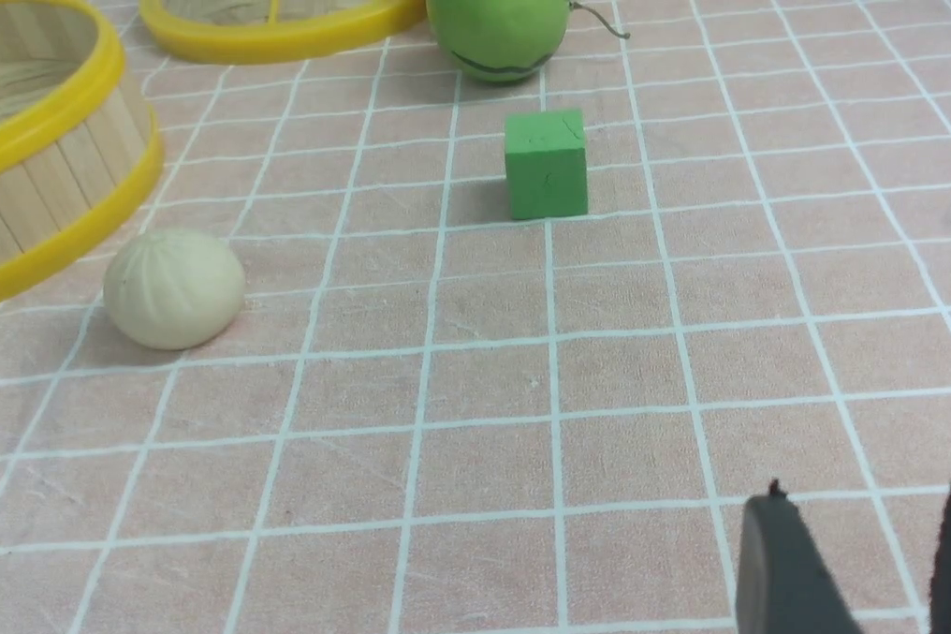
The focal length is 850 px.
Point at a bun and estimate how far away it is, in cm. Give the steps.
Position in the image: (174, 289)
Edge pixels: (170, 350), (178, 228)
Apparent size = √((178 − 170)² + (350 − 228)²) = 122 px
Physical size ≈ 4.8 cm
Distance from the camera = focal length × physical size ÷ apparent size = 850 × 4.8 ÷ 122 = 33.4 cm
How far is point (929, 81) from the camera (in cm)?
43.4
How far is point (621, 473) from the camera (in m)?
0.275
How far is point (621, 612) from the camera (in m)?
0.240
